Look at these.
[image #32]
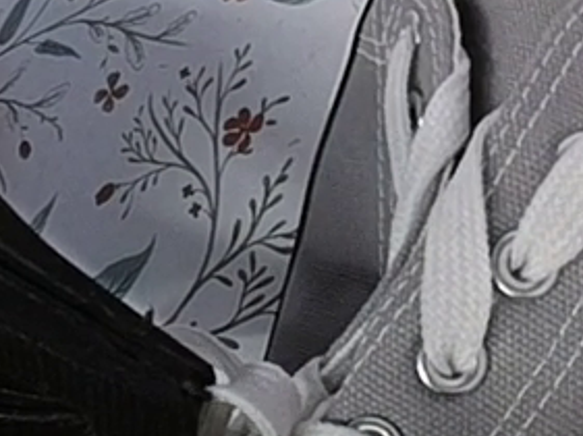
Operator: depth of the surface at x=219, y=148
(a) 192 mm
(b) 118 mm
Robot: a
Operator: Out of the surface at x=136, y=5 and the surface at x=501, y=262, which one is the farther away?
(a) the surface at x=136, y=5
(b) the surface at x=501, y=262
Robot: a
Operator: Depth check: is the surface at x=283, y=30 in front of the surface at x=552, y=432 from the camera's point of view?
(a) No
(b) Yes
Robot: a
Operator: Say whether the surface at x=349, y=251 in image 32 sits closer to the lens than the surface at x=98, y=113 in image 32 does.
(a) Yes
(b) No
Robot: a
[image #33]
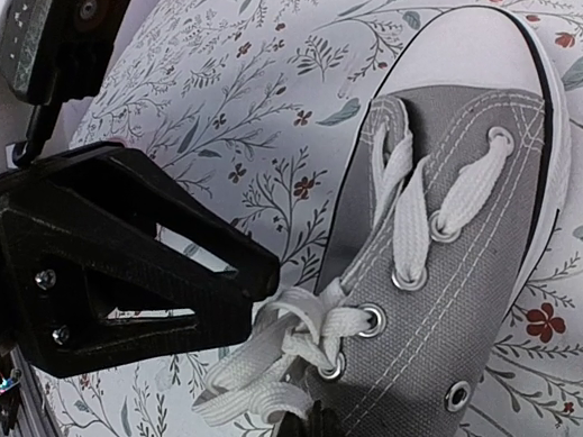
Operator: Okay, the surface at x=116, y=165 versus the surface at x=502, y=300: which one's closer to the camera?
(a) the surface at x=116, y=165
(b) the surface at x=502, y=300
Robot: b
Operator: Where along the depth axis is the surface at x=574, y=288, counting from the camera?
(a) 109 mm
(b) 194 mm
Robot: a
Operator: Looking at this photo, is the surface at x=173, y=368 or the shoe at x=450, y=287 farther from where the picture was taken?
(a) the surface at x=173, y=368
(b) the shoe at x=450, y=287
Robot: a
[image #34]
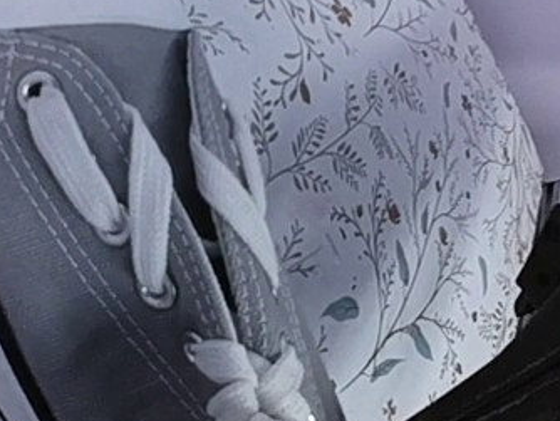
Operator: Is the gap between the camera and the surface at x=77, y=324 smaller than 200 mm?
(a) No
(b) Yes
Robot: b
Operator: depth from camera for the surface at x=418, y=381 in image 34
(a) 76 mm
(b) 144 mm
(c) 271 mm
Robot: c
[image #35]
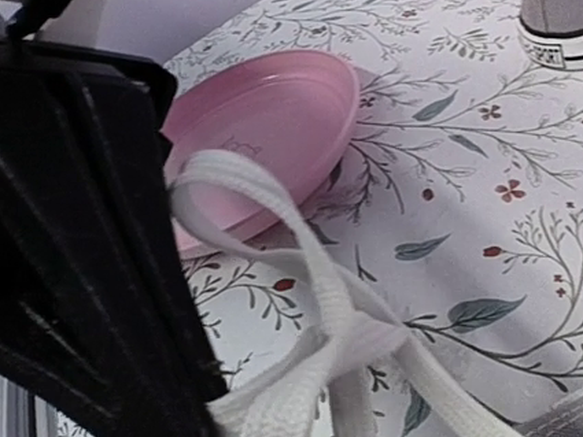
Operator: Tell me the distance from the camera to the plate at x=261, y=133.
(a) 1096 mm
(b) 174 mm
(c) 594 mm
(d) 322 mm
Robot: d
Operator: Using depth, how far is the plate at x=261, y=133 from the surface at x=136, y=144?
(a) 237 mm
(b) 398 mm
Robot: a
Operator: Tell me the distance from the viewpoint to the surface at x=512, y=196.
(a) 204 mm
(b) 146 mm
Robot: a
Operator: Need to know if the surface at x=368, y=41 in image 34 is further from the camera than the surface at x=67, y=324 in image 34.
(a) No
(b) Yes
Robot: b
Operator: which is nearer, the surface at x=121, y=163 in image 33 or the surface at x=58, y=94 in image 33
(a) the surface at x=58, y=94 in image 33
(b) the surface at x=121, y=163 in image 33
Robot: a
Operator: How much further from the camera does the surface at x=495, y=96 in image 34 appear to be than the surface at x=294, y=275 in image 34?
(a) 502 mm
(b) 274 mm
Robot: b
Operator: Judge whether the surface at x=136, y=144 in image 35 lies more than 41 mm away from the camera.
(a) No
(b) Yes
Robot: b
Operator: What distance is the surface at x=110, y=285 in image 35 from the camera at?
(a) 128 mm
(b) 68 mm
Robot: b
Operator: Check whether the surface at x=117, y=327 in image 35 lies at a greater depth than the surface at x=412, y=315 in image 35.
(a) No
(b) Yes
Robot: a
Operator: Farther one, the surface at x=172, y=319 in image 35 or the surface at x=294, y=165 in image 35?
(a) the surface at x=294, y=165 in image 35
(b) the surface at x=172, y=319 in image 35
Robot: a
